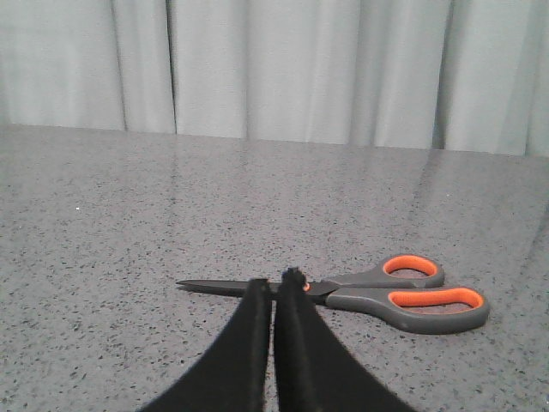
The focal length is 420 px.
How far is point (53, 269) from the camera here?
29.1 cm

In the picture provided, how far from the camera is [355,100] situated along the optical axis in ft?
2.130

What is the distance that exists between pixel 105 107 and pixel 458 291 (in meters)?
0.519

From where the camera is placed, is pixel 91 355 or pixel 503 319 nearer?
pixel 91 355

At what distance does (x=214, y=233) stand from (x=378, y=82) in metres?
0.401

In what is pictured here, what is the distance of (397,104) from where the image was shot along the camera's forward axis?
63.7 cm

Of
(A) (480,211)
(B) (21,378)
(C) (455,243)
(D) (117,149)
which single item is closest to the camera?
(B) (21,378)

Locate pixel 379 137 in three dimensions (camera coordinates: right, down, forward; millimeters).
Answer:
(163, -80, 661)

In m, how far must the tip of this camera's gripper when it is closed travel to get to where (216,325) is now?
0.146

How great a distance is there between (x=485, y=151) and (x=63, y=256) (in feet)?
2.024

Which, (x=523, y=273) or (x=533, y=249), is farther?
(x=533, y=249)

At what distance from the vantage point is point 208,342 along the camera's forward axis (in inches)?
9.33

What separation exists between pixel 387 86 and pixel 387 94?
0.041 ft

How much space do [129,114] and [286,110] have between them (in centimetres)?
23.3

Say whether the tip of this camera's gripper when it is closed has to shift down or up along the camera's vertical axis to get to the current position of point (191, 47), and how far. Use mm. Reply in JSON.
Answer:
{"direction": "up", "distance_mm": 227}

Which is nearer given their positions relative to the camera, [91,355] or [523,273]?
[91,355]

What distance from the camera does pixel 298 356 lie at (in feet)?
0.252

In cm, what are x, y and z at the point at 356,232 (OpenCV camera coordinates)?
(7.3, 3.9, 37.9)

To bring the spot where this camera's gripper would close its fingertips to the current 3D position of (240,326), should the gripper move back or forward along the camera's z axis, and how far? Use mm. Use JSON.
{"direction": "back", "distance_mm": 30}

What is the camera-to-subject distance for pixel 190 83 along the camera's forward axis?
60.3 centimetres

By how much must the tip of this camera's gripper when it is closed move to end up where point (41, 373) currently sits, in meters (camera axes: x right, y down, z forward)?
(-0.114, 0.057, 0.092)

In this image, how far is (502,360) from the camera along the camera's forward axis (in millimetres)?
243

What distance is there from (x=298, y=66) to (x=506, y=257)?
38.6 centimetres

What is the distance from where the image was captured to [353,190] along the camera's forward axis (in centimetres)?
47.6

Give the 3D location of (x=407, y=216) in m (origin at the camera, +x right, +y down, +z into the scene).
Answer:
(0.131, 0.028, 0.420)

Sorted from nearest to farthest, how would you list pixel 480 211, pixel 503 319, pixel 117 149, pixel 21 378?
pixel 21 378 → pixel 503 319 → pixel 480 211 → pixel 117 149

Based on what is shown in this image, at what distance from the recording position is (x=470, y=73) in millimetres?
635
